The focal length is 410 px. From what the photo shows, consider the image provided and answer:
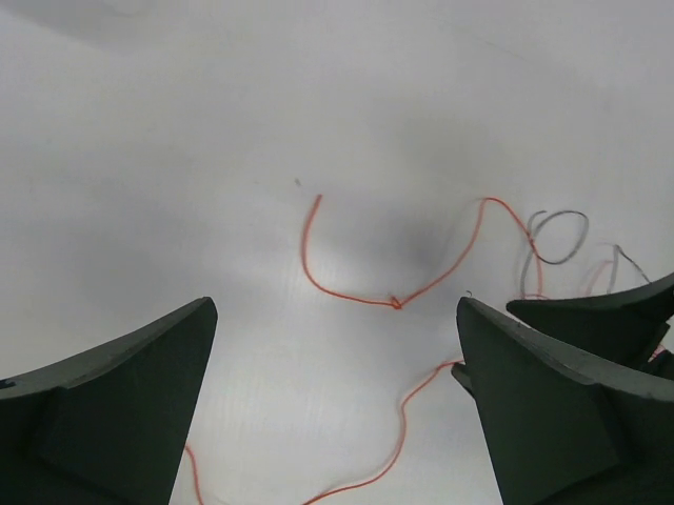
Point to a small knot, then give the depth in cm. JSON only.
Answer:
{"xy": [396, 303], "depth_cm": 36.0}

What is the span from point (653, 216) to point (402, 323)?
1.065 feet

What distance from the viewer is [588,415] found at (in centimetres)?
7.0

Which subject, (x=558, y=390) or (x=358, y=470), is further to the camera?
(x=358, y=470)

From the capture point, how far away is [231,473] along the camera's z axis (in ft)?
1.080

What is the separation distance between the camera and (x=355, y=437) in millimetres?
356

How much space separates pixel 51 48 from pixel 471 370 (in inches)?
13.06

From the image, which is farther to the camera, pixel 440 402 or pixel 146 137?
pixel 440 402

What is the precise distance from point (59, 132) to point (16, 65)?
0.158 feet

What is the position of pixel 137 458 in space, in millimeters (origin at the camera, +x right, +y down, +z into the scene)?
(-43, 45, 95)

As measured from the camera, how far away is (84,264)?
294mm

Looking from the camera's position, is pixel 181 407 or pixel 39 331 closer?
pixel 181 407

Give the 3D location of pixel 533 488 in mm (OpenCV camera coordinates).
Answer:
(47, 51, 91)

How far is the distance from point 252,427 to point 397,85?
31.0cm

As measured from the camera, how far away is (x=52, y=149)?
0.937 ft

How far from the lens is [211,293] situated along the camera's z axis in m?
0.318

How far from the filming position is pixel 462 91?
36.8cm

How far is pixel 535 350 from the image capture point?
9.1 cm
